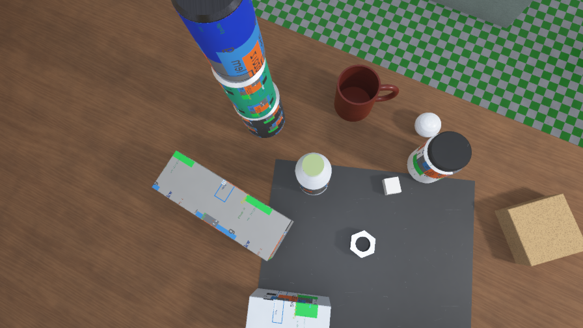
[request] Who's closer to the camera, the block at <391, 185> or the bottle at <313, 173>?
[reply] bottle
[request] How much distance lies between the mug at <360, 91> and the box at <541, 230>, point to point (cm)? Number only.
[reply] 36.4
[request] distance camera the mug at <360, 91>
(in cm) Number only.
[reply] 62.4
